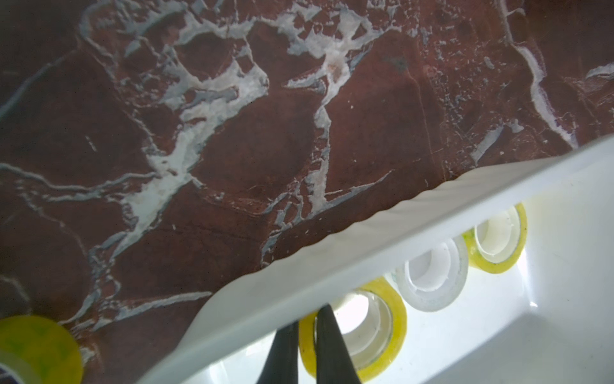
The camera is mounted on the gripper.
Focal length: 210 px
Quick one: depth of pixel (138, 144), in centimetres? approx. 10.2 centimetres
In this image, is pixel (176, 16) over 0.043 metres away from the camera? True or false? true
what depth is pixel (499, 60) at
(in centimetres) approx. 14.7 centimetres
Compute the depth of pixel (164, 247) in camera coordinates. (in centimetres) approx. 10.7 centimetres
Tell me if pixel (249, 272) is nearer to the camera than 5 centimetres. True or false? false
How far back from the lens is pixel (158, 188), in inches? approx. 4.1 inches
